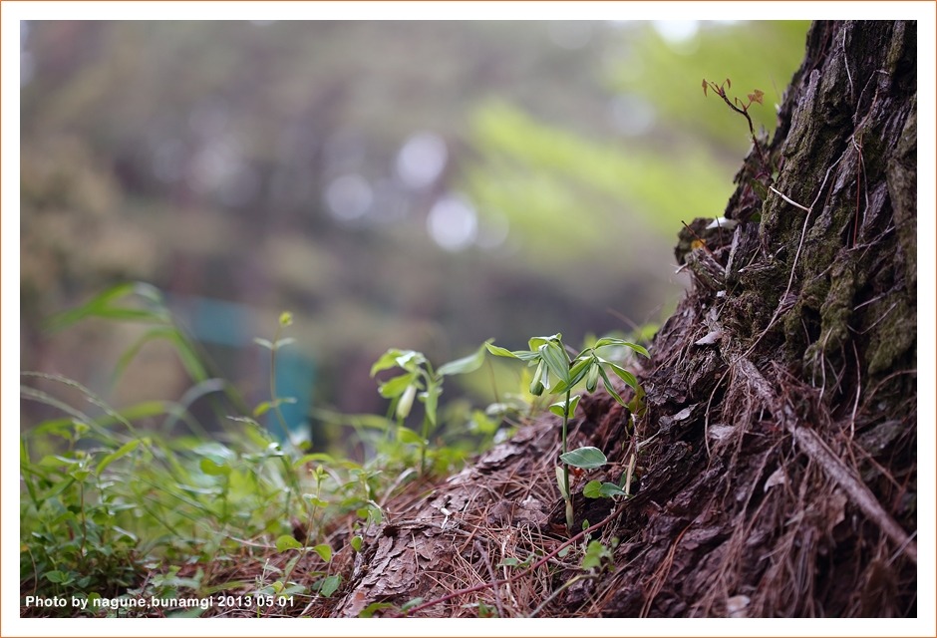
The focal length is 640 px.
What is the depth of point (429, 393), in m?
0.76
